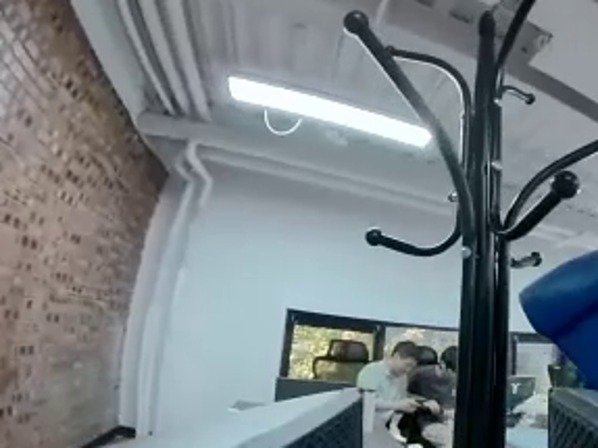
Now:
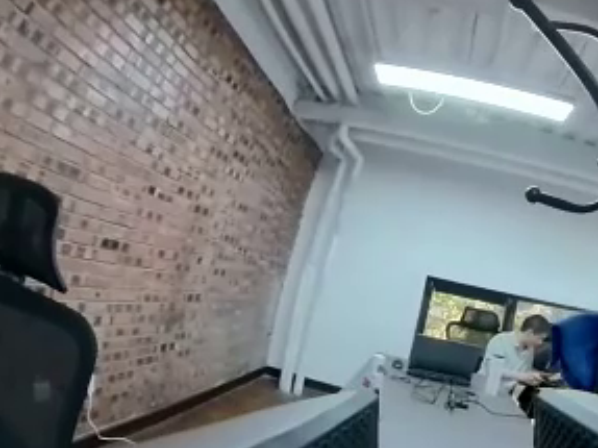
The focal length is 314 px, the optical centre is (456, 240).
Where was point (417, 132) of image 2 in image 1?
[272, 153]
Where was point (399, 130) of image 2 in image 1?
[252, 150]
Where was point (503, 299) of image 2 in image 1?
[371, 326]
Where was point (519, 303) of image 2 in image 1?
[389, 329]
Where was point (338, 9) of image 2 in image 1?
[198, 15]
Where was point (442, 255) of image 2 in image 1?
[302, 285]
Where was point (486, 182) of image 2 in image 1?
[347, 207]
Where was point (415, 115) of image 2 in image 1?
[270, 135]
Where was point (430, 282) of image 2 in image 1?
[291, 315]
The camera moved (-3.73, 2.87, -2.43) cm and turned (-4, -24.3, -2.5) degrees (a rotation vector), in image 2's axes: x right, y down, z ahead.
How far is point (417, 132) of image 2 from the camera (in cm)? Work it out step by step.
Match in image 1: (272, 153)
Lens distortion: too large to triangulate
Estimated depth ≈ 244.4 cm
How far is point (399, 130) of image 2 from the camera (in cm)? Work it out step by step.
Match in image 1: (252, 150)
Lens distortion: too large to triangulate
Estimated depth ≈ 243.0 cm
